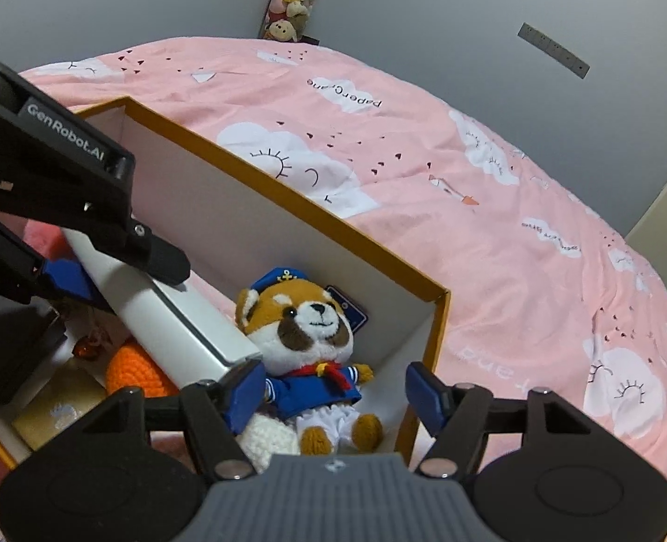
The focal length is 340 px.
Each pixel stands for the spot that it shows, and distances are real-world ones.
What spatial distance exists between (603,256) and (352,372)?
2.737 feet

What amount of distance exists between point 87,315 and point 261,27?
2.38 meters

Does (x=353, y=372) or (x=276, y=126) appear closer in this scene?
(x=353, y=372)

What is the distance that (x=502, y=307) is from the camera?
31.3cm

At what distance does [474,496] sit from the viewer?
4.6 cm

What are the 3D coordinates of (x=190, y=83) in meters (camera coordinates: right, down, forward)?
(-0.244, -0.324, 0.506)

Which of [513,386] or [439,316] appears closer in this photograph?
[439,316]

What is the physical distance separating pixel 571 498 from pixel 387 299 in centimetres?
20.7

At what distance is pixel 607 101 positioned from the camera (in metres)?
1.33

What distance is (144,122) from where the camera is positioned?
0.24m

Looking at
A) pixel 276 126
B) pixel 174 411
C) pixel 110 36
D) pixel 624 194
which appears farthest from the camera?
pixel 624 194

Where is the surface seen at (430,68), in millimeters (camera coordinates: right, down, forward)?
(563, -1199, 1760)

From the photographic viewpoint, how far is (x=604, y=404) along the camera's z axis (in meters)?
0.30

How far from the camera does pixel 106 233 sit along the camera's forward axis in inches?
4.63

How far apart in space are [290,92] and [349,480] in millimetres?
710

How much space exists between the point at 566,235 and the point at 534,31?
1.53 meters

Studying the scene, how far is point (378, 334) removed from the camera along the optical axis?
26.2 centimetres

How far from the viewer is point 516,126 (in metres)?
1.70

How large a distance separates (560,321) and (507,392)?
186mm

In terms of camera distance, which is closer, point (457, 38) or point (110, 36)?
point (110, 36)

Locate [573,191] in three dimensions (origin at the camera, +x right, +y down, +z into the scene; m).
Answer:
(1.414, -0.489, 1.680)

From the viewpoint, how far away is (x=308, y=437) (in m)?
0.16

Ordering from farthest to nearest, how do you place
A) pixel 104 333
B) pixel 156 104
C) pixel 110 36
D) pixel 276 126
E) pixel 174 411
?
pixel 110 36 → pixel 276 126 → pixel 156 104 → pixel 104 333 → pixel 174 411
